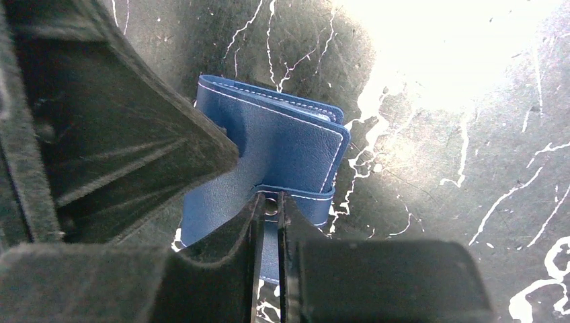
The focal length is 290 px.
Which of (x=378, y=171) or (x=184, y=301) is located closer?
(x=184, y=301)

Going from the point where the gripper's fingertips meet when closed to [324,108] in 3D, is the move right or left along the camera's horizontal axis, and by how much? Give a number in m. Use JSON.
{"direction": "right", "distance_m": 0.027}

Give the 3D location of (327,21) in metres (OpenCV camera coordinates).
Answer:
(0.019, -0.065, 0.133)

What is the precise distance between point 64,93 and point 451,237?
0.614 ft

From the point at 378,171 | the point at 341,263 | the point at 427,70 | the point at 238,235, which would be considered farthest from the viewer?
the point at 378,171

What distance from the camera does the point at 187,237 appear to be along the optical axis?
0.178 m

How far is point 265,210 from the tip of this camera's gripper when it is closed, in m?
0.009

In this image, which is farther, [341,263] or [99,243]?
[99,243]

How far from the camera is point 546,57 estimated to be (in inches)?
4.91

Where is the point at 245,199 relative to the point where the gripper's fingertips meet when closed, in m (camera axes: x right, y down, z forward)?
(-0.014, 0.001, 0.009)

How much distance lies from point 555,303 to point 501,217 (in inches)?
2.81

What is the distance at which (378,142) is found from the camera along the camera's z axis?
0.497 feet

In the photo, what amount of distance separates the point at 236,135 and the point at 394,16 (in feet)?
0.298

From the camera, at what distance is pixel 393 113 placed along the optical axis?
14.4cm

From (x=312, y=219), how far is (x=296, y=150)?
0.126 ft

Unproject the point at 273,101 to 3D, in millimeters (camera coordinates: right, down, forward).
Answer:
(-6, -31, 141)

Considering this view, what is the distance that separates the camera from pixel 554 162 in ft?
0.462

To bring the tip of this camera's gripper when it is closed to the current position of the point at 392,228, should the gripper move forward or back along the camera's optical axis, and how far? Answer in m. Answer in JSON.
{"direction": "forward", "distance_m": 0.021}

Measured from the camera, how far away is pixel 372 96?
14.3 centimetres

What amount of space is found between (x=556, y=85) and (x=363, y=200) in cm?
10.1

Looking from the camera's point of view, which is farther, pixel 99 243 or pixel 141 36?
pixel 141 36

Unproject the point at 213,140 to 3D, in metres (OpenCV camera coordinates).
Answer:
(-0.029, -0.010, 0.119)

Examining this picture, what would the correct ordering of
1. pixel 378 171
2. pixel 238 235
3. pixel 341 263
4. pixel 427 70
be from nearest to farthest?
pixel 341 263, pixel 238 235, pixel 427 70, pixel 378 171

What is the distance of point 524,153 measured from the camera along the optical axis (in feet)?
0.463

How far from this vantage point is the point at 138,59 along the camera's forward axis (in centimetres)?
7.9

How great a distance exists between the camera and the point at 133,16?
14.6 cm
